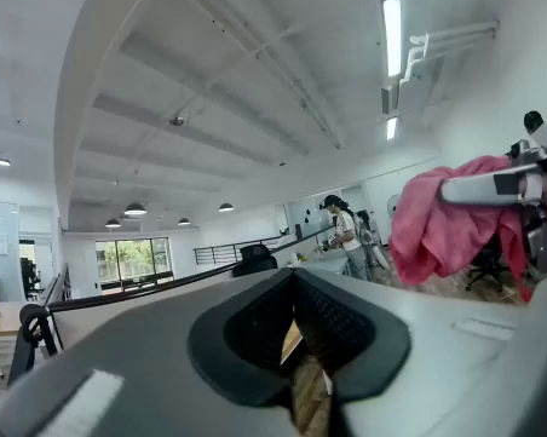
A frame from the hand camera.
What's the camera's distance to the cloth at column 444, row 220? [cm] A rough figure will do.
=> approximately 13cm
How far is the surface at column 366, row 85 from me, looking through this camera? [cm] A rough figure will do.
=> approximately 262cm
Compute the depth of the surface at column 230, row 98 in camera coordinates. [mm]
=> approximately 2845mm
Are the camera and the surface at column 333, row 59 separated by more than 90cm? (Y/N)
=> Y
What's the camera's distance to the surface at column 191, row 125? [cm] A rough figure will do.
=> approximately 358cm
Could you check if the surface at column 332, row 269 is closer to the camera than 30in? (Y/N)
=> N
